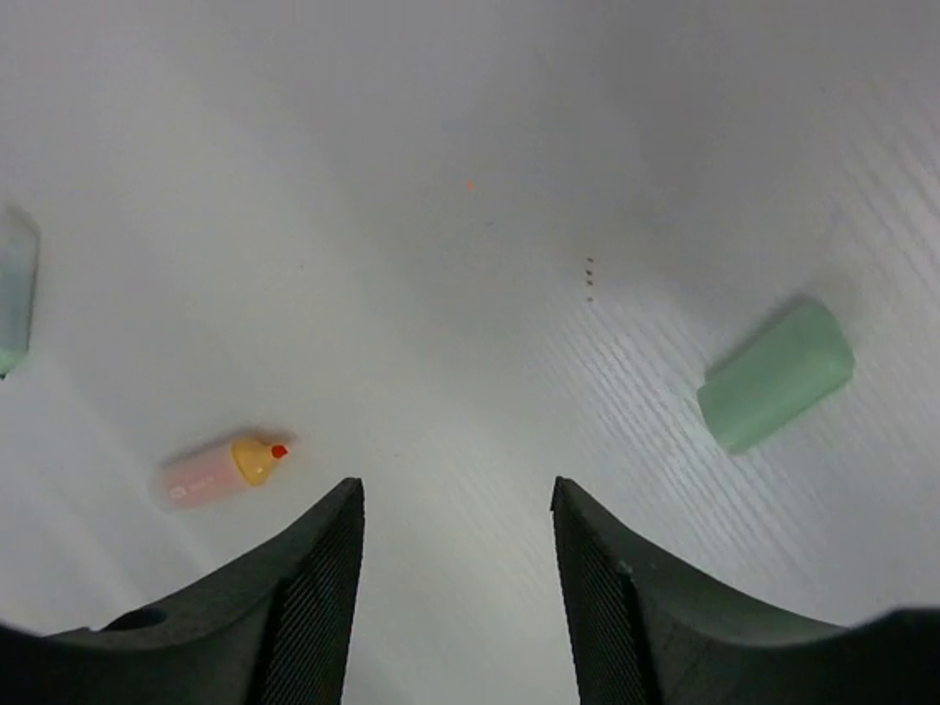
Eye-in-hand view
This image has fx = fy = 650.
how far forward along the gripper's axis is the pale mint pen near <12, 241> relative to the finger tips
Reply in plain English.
The pale mint pen near <12, 241> lies ahead of the gripper tips, along the gripper axis, by 0.185 m.

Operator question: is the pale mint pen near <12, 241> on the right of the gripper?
No.

